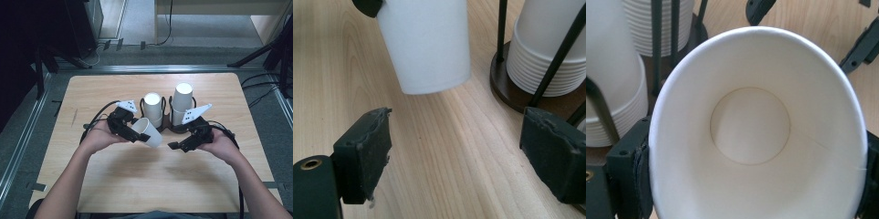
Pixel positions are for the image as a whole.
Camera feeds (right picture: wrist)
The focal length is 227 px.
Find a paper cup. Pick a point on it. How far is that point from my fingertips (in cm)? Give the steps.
Where the fingertips would meet: at (738, 140), depth ≈ 11.4 cm
Paper cup: at (754, 135), depth ≈ 14.2 cm
Ahead = object depth - fingertip depth = 14.2 - 11.4 = 2.8 cm
Right of the fingertips ≈ 1.2 cm
Down from the fingertips ≈ -0.1 cm
Distance = √(ahead² + right² + down²) = √(2.8² + 1.2² + (-0.1)²) = 3.0 cm
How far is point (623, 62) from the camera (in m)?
0.131
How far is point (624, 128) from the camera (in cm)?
17.3
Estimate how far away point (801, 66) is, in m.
0.081
